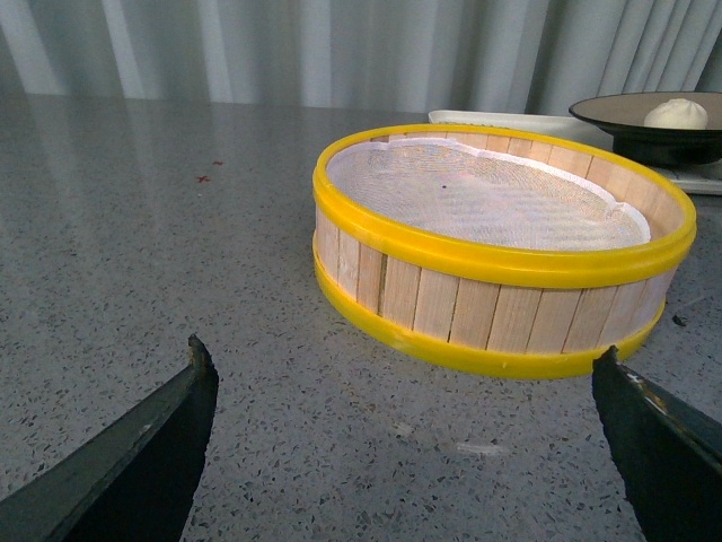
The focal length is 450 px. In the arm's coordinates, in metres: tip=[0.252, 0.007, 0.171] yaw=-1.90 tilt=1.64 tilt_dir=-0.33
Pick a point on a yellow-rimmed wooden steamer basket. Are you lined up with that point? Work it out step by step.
Yellow-rimmed wooden steamer basket: pixel (465, 305)
Spot straight below the gripper: below the image
Offset right in the image ≈ 0.037 m
Offset up in the image ≈ 0.088 m
Image right, in the arm's axes = (cos(yaw), sin(yaw)) = (cos(-1.90), sin(-1.90)) = (-0.323, -0.946)
Image up, in the arm's axes = (-sin(yaw), cos(yaw)) = (0.946, -0.323)
Move = offset right × image right + offset up × image up = 0.037 × (-0.323, -0.946) + 0.088 × (0.946, -0.323) = (0.071, -0.063) m
New position = tip + move = (0.252, 0.007) + (0.071, -0.063) = (0.323, -0.056) m
Distance to move = √(0.071² + (-0.063)²) = 0.095 m
Lined up (within 0.02 m)? 0.095 ≥ 0.02, so no
